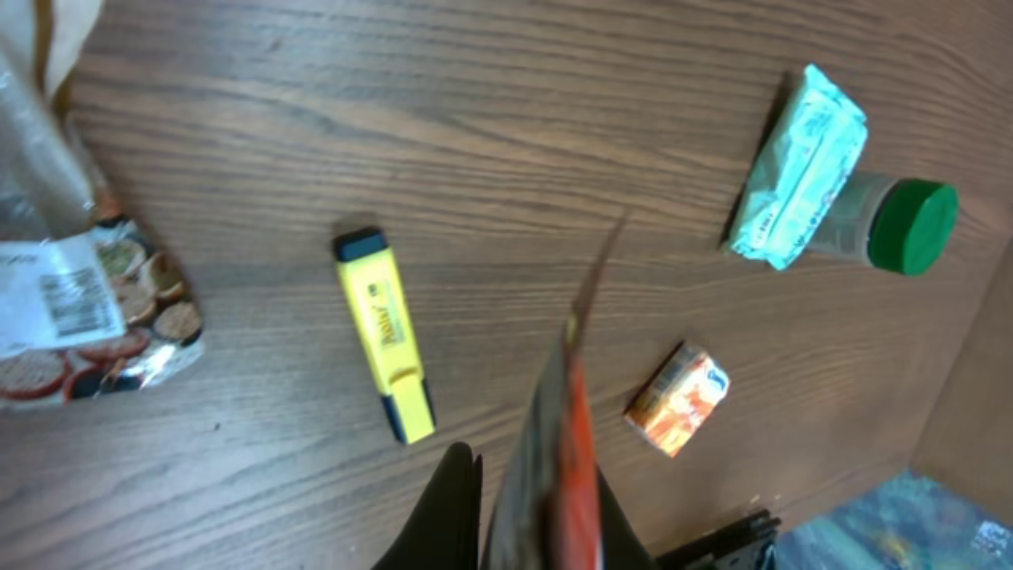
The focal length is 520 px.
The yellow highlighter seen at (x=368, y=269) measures 0.9 inches across.
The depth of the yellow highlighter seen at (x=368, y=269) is 9.1 inches.
